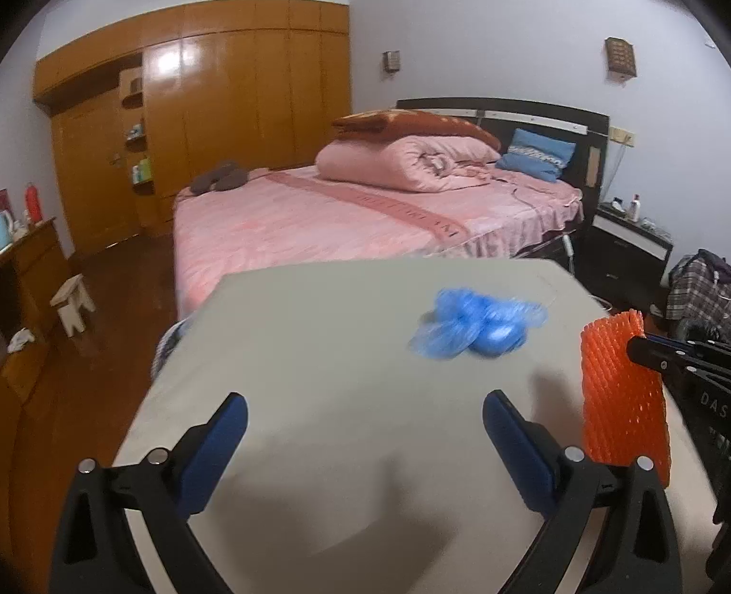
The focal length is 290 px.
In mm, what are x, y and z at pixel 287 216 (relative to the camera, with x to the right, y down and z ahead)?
(-240, -251, 857)

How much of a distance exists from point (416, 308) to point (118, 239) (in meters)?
3.600

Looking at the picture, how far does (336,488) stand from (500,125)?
224.5 cm

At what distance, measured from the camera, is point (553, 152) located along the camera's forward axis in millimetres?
1331

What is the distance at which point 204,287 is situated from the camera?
0.510m

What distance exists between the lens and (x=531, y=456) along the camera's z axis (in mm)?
66

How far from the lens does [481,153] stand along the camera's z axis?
1.178m

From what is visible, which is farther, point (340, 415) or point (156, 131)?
point (156, 131)

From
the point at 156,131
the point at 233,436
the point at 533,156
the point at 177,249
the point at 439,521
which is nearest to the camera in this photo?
the point at 233,436

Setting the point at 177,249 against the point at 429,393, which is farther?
the point at 177,249

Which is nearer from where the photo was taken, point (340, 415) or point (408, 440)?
point (408, 440)

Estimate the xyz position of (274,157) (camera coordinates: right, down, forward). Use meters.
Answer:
(-0.974, -1.509, 2.788)

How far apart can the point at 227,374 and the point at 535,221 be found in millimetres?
1184

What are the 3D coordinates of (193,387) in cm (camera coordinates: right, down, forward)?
(-16.3, 8.4, 23.3)

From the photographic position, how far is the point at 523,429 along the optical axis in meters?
0.075

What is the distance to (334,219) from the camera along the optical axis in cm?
80.0

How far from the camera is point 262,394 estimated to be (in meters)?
0.232

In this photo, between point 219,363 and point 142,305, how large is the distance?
159.0 cm

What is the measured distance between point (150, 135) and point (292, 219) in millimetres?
2495

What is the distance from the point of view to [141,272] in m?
1.729

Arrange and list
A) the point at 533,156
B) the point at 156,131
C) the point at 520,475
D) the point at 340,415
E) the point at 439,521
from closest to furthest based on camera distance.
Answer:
the point at 520,475
the point at 439,521
the point at 340,415
the point at 533,156
the point at 156,131

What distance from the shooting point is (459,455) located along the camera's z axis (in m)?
0.180

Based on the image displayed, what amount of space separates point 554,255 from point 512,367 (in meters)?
1.242
